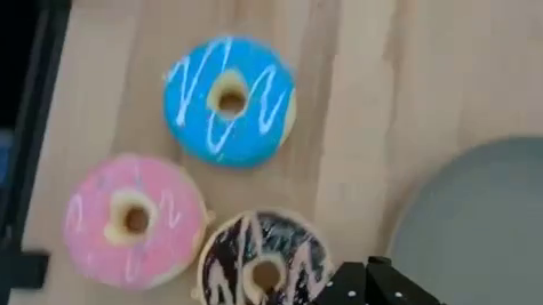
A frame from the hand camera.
> An arm moving in from the image's right side grabs the first object it reaches horizontally. Which is it, the blue donut at (230, 66) or the pink donut at (136, 217)?
The blue donut.
> If y increases upward from the bottom of the image, is the y of the blue donut at (230, 66) minus the y of the pink donut at (136, 217) positive or negative?
Positive.
> Does moving the blue donut at (230, 66) rightward, as the camera sees it, eat into the gap between it and the pink donut at (136, 217)?
No.
